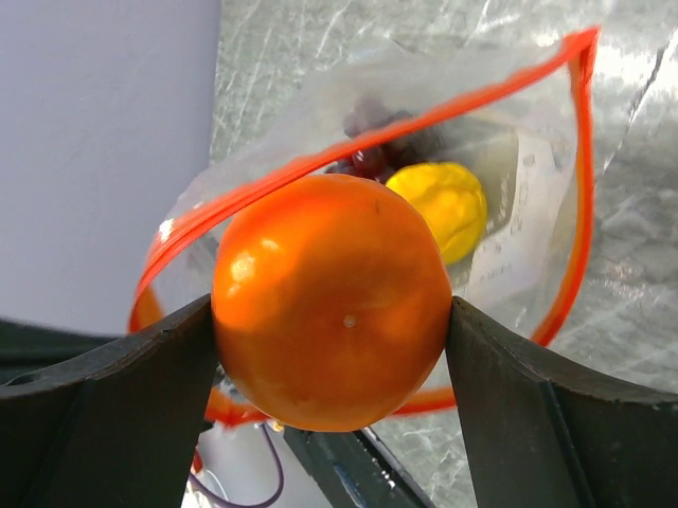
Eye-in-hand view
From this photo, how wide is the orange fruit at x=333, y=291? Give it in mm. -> Just about 71 millimeters.
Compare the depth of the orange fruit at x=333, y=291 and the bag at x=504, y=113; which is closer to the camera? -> The orange fruit is nearer.
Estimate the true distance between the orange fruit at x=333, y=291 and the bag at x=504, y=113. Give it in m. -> Roughly 0.204 meters.
